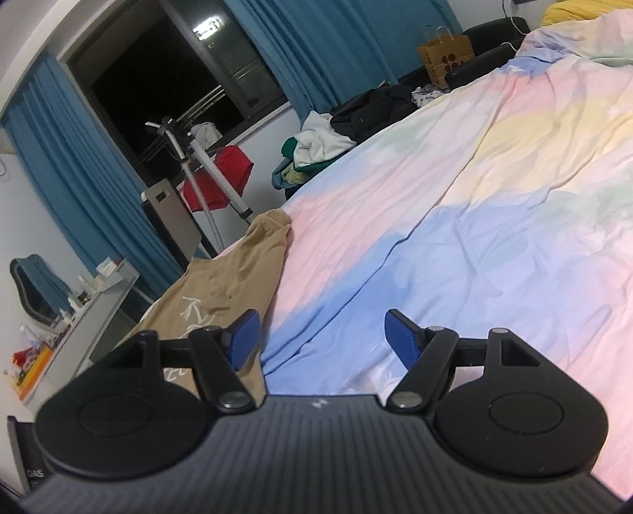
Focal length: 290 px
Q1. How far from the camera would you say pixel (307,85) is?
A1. 1446 millimeters

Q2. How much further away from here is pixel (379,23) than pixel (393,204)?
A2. 898 millimeters

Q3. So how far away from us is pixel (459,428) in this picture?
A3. 45 millimeters

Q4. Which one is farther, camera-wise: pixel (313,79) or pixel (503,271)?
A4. Pixel (313,79)

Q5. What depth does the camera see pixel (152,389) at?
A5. 53 millimeters

